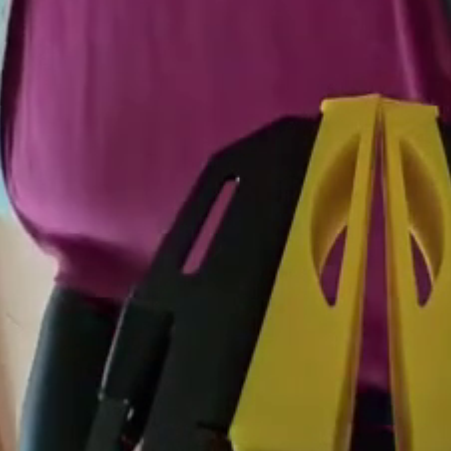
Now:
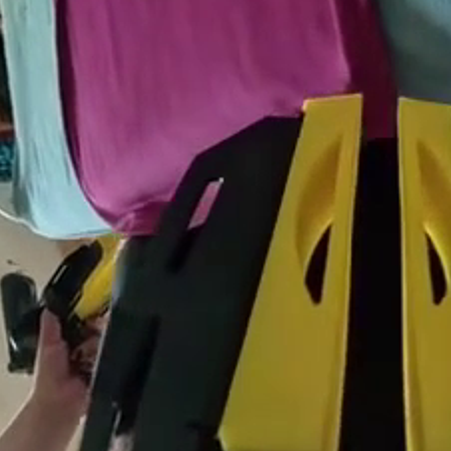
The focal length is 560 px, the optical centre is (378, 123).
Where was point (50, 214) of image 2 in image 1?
out of view
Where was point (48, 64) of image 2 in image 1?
out of view
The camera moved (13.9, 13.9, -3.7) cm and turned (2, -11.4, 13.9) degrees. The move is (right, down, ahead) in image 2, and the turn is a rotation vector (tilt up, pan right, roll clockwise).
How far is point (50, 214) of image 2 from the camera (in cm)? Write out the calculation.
Same point in image 1: out of view, so can't triangulate
Depth by eye ≈ 121.1 cm
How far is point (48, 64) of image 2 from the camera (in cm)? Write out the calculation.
Same point in image 1: out of view, so can't triangulate
Depth by eye ≈ 103.7 cm
